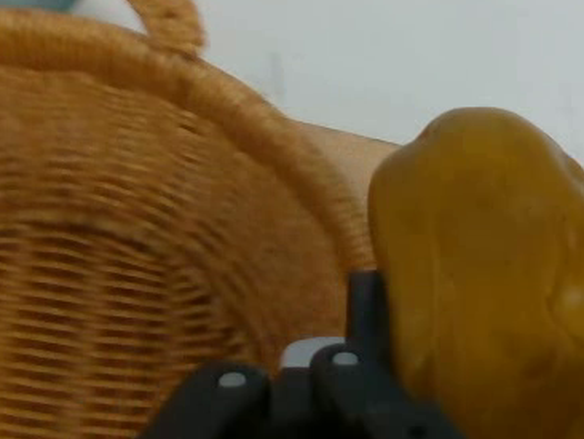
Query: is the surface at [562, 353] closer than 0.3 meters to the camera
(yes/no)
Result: Yes
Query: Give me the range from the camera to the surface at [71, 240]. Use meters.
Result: 0.328 meters
